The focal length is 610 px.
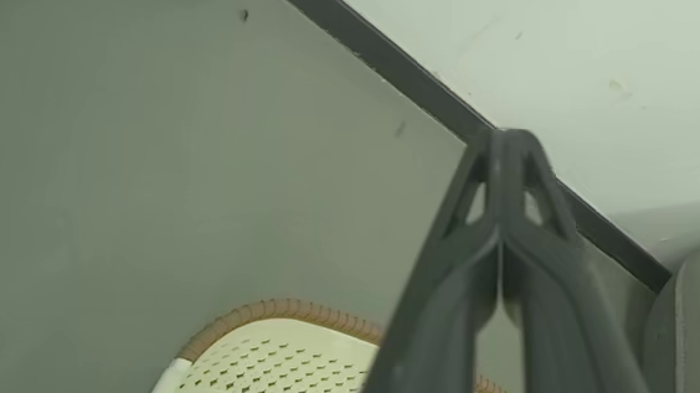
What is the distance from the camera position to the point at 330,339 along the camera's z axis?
432mm

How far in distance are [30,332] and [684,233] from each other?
27.61 inches

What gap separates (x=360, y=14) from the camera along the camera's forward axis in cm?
68.3

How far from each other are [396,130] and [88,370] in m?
0.382

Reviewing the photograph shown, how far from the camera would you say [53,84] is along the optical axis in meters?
0.546

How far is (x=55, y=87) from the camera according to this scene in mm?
547

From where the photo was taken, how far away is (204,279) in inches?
21.67

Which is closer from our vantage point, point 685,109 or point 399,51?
point 685,109

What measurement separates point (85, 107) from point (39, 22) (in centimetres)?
8.3

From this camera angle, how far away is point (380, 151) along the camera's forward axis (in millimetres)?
693

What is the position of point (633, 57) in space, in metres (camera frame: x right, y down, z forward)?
(0.296, -0.144, 0.577)

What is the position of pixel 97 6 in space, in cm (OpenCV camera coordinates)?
(-22.3, -17.2, 58.8)

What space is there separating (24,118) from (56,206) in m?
0.076

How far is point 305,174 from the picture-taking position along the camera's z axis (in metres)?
0.635

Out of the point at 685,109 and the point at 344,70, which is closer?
the point at 685,109

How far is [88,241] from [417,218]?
0.318m

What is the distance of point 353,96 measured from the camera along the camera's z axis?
704 millimetres

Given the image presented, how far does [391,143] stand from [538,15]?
0.224 meters

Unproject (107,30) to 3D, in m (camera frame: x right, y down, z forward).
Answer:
(-0.212, -0.150, 0.585)

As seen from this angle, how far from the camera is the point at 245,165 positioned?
23.83 inches

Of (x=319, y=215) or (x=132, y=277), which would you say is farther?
(x=319, y=215)
